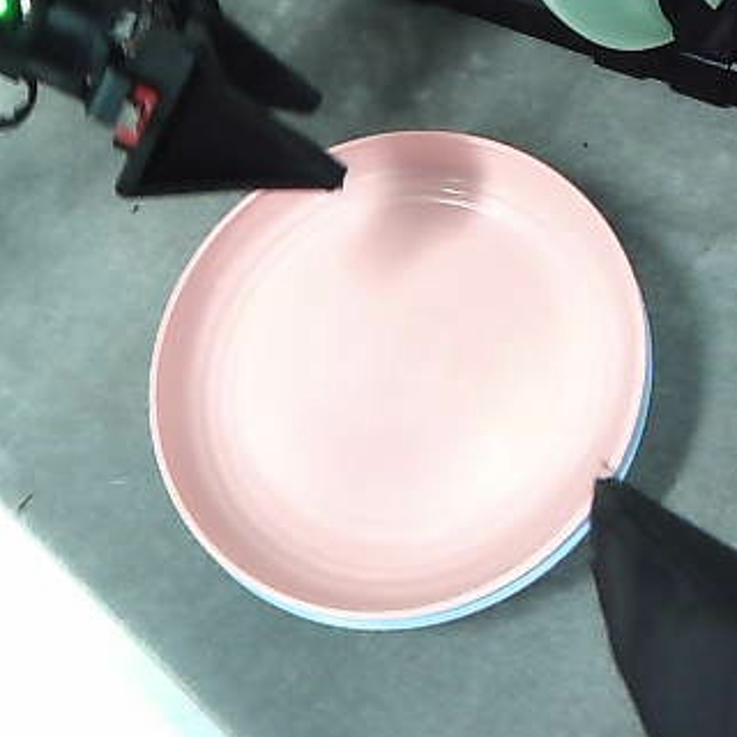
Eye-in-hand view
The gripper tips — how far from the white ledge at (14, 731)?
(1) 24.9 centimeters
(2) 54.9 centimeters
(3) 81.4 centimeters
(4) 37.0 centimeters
4
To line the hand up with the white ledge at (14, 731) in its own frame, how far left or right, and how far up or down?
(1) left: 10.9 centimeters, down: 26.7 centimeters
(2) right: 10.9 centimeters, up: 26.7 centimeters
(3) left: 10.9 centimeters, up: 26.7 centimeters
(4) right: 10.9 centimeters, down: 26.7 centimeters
1
